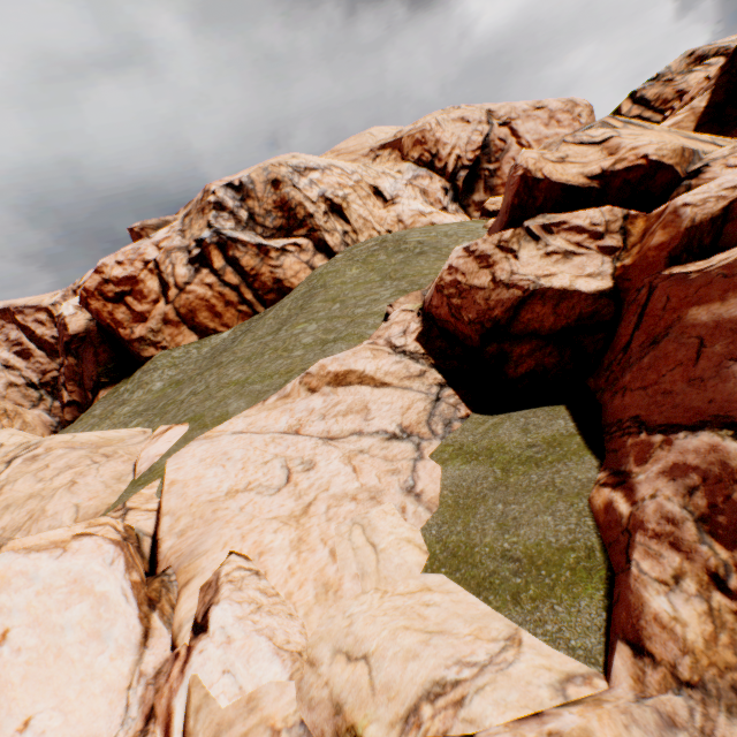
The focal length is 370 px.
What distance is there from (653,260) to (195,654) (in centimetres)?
1111

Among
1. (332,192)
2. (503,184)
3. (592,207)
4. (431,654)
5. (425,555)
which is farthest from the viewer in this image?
(503,184)

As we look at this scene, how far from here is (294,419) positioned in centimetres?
1173

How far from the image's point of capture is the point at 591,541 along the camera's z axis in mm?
5633

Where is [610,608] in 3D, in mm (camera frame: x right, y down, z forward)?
(3094, 3064, 4703)

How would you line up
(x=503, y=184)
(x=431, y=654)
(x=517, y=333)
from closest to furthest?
(x=431, y=654), (x=517, y=333), (x=503, y=184)

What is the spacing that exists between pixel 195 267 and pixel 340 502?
34032 mm

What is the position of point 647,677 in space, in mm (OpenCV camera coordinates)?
(2883, 3192, 3805)

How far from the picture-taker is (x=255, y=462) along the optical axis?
9891mm

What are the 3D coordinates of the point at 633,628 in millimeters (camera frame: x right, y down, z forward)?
(2999, 2934, 4164)

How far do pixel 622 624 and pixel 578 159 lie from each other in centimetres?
1363

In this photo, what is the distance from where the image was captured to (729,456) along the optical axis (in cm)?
445

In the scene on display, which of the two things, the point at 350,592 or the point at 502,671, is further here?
the point at 350,592

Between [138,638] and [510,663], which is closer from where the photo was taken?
[510,663]

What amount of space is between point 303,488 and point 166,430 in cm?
972

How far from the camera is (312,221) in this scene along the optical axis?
121 ft

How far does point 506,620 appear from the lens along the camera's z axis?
5238 millimetres

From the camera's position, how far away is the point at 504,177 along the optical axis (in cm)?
5141

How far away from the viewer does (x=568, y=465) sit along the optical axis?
7301 millimetres

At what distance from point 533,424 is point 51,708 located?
32.7 feet

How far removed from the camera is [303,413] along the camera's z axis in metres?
11.9

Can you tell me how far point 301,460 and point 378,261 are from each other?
76.7 feet
